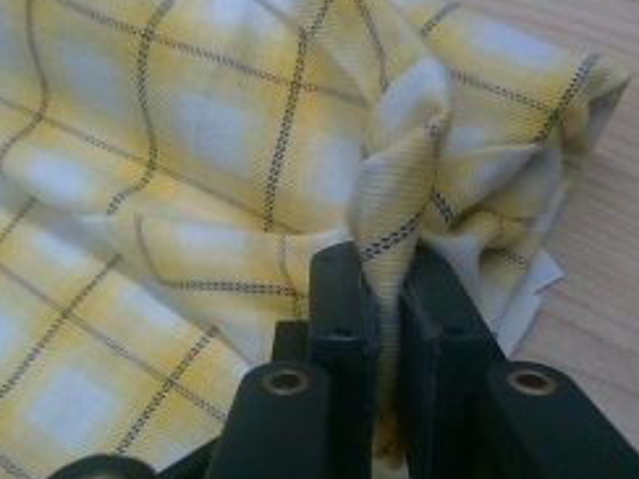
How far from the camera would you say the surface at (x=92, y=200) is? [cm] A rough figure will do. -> It's about 12 cm away.
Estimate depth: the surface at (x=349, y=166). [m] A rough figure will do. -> Roughly 0.09 m from the viewpoint.
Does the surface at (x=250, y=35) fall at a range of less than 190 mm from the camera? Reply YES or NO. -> YES.
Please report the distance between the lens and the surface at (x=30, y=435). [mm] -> 98 mm from the camera.
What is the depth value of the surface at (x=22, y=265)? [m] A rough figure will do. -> Close to 0.11 m.
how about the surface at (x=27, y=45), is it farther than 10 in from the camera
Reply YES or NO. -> NO.
